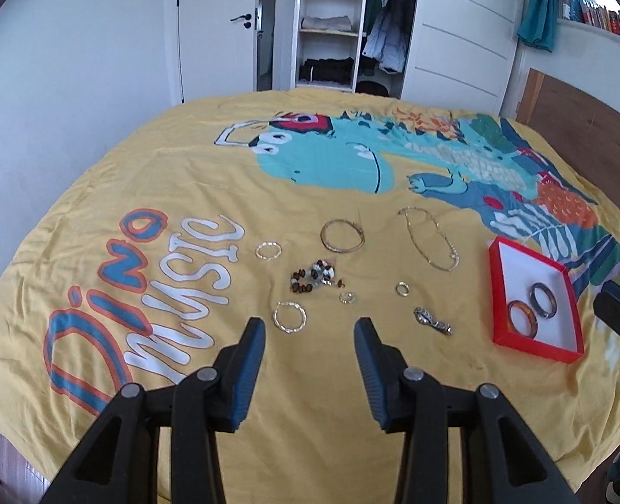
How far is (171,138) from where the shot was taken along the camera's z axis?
669 millimetres

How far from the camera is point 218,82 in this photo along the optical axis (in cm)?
162.1

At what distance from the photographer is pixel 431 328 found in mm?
310

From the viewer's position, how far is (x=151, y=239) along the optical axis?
0.376 metres

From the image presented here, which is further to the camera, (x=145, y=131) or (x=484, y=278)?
(x=145, y=131)

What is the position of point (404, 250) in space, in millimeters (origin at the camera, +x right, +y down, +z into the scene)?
(151, -3, 408)

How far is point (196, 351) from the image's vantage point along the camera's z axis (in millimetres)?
263

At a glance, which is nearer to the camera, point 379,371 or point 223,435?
point 379,371

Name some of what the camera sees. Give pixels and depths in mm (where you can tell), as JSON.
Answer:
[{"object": "amber bangle", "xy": [523, 318]}, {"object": "dark mottled bangle", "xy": [544, 300]}, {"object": "yellow bedspread", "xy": [271, 189], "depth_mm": 491}, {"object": "small silver ring", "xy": [347, 297]}, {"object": "twisted silver hoop", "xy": [289, 318]}]

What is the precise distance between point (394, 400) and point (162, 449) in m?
0.253

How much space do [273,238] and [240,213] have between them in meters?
0.084

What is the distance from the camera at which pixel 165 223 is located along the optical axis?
40.4cm

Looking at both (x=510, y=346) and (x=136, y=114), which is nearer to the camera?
(x=510, y=346)

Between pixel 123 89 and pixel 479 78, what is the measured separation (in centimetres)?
235.2

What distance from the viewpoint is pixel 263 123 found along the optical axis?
29.51 inches

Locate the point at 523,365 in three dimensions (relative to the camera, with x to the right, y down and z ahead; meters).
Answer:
(0.308, 0.162, 0.262)

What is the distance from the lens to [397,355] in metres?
0.087

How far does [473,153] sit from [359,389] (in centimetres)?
85.0
